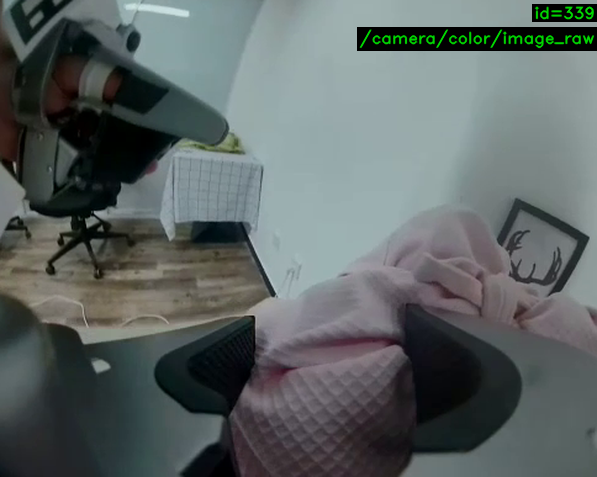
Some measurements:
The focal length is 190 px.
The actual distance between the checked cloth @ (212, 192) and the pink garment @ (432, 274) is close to 1315 mm.
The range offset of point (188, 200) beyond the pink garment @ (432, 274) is 1050 mm.
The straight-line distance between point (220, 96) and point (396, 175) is 1840 mm.
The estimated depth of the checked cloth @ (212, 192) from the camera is 1186 mm.
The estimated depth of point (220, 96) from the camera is 1449 mm.
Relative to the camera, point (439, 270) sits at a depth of 77 mm.
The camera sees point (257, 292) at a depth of 1242 mm.
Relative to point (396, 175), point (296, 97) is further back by 436 mm.
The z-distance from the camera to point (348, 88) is 540 mm.
